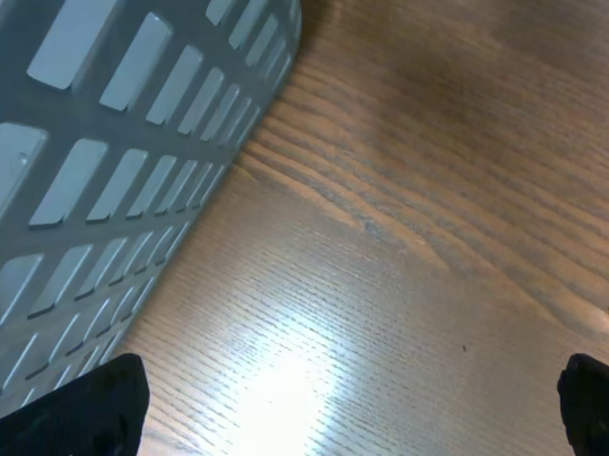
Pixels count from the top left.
the spot at <167, 67>-to-spot at <441, 301> depth gap	11.8 cm
the spot at <283, 308> distance to camera	28.4 cm
farther item, the spot at <20, 197> vs the spot at <433, 251>	The spot at <433, 251>
the spot at <167, 355> camera depth	30.0 cm
depth to the spot at <262, 133>	28.4 cm
distance from the spot at <20, 197> to the spot at <433, 251>	21.4 cm
